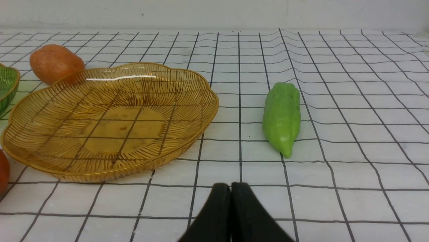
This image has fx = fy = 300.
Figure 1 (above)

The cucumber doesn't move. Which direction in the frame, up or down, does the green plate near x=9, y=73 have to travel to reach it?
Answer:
Down.
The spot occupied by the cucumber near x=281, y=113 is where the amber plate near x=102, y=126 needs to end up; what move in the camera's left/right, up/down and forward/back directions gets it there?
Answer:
Right by 9.0 inches / up by 0.7 inches / back by 1.9 inches.
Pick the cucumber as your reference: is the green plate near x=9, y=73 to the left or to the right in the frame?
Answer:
Left.
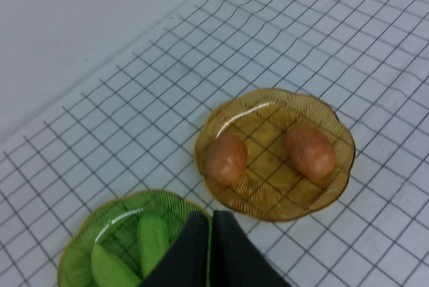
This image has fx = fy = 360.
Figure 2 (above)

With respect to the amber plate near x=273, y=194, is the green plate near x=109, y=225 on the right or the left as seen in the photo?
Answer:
Left.
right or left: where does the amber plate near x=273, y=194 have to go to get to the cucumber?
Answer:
Left.
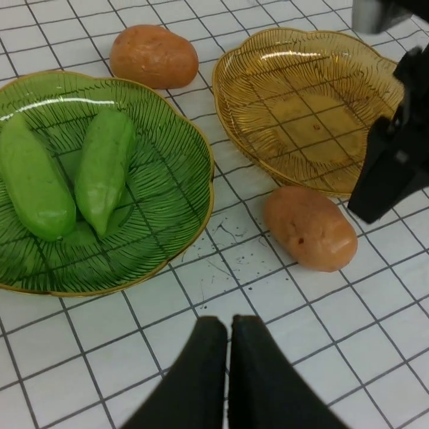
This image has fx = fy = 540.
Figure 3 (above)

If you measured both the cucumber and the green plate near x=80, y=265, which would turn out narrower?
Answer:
The cucumber.
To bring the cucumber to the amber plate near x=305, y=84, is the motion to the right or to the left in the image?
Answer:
Right.
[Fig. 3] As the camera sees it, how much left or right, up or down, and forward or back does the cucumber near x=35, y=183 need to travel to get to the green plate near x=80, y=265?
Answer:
Right by 1.3 inches / down by 2.7 inches / forward by 0.5 inches.
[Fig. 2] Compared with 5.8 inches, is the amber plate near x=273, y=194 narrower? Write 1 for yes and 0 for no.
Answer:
0
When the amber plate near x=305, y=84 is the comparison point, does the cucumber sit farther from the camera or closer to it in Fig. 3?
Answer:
Closer.
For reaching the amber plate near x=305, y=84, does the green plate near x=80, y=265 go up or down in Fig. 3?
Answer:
Up.
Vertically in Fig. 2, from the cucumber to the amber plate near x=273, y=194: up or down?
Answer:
Up.
